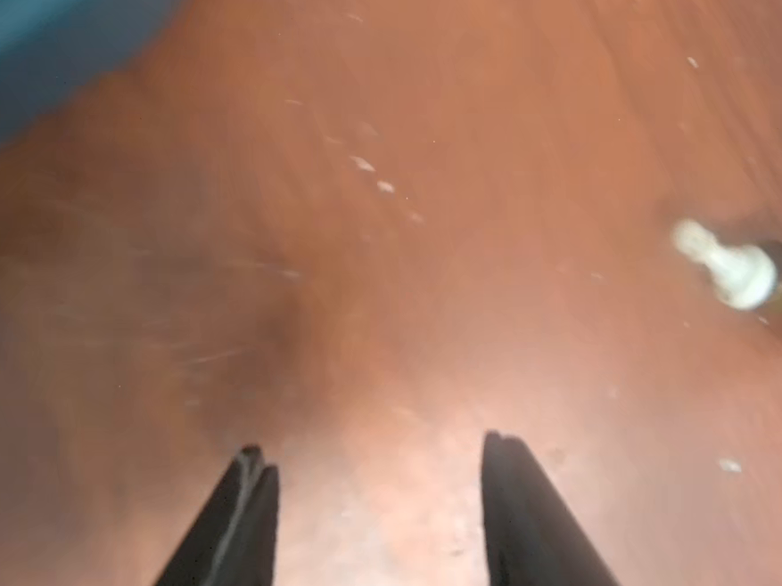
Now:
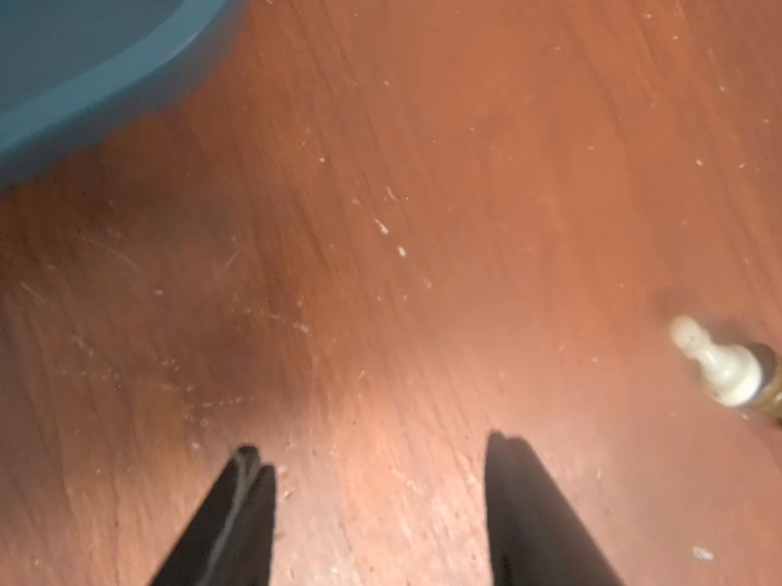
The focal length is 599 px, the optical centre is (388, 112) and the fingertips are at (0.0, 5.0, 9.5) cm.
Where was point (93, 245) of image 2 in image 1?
[69, 211]
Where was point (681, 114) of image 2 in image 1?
[669, 14]
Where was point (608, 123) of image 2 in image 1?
[591, 32]
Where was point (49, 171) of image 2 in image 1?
[14, 141]
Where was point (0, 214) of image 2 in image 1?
out of view
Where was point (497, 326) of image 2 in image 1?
[492, 252]
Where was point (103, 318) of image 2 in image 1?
[88, 284]
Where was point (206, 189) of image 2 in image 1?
[179, 144]
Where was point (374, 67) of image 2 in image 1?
[339, 2]
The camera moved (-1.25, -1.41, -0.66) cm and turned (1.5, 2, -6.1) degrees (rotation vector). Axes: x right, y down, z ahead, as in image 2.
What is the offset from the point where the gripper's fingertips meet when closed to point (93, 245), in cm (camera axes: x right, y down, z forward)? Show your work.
In image 1: (69, 211)
Lens distortion: small
With the camera's turn undone = (69, 211) rotated by (-1.5, -2, 6.1) degrees = (30, 193)
Shift in x = 30 - 93 = -63 px
Pixels from centre = 30 - 388 = -358 px
Depth = (focal length × move right - pixels from centre × move ahead) / shift = (599 × (-1.25) - (-358) × (-0.66)) / (-63) = (-748.75 - 236.28) / (-63) = -985.03 / (-63) = 15.6 cm
Right of the camera ≈ -7.7 cm
Down from the camera ≈ 3.2 cm
From the fingertips = (right, down, depth) - fingertips = (-7.7, 3.2, 15.6) - (0.0, 5.0, 9.5) = (-7.7, -1.8, 6.1) cm
Between the fingers? no
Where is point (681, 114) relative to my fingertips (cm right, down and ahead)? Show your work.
In image 1: (669, 14)
Lens distortion: small, but non-square pixels can throw off triangulation
Estimated depth ≈ 18.1 cm
Right of the camera = (x - centre x) × depth / focal length = (681 - 388) × 18.1 / 599 = 8.9 cm
Down from the camera = (y - centre y) × depth / focal length = (114 - 112) × 18.1 / 599 = 0.1 cm
From the fingertips = (right, down, depth) - fingertips = (8.9, 0.1, 18.1) - (0.0, 5.0, 9.5) = (8.9, -4.9, 8.6) cm
Between the fingers? no
